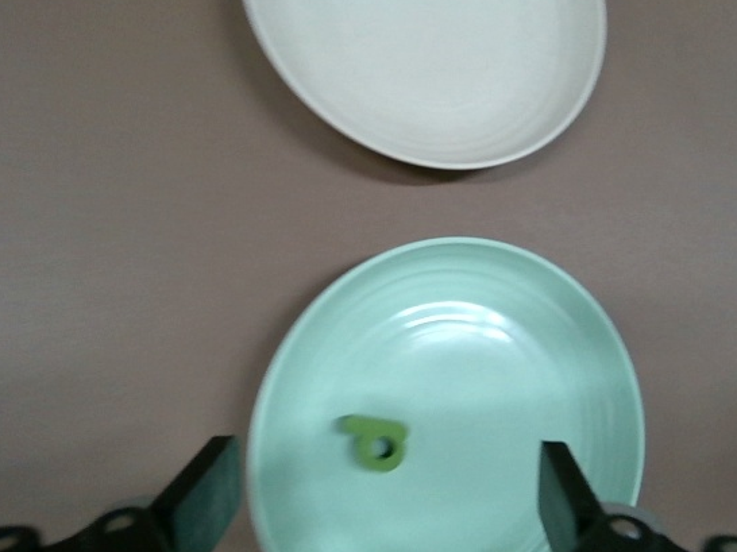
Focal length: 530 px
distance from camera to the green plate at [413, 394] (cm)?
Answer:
26.4cm
